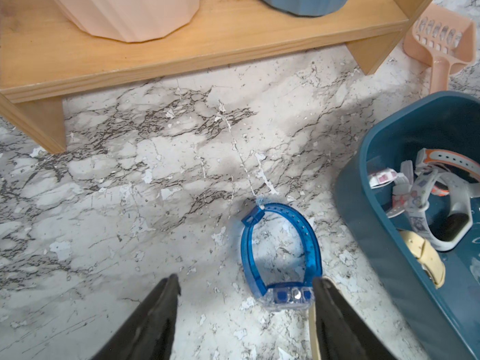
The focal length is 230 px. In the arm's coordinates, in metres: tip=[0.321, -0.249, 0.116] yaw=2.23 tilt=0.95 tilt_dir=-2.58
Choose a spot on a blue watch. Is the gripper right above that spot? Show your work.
Blue watch: pixel (287, 295)
Spot straight below the gripper: (227, 286)
Offset right in the image: about 0.039 m
Offset up in the image: about -0.005 m
Image right, in the arm's axes = (cos(yaw), sin(yaw)) = (cos(2.23), sin(2.23)) = (-0.612, 0.790)
Image up, in the arm's axes = (-sin(yaw), cos(yaw)) = (-0.790, -0.612)
Move = offset right * image right + offset up * image up = 0.039 * (-0.612, 0.790) + (-0.005) * (-0.790, -0.612) = (-0.020, 0.034) m
Target = tip + move = (0.321, -0.249) + (-0.020, 0.034) = (0.301, -0.215) m
Distance to move = sqrt((-0.020)^2 + 0.034^2) = 0.039 m
Lined up (within 0.02 m)? 0.039 >= 0.02, so no
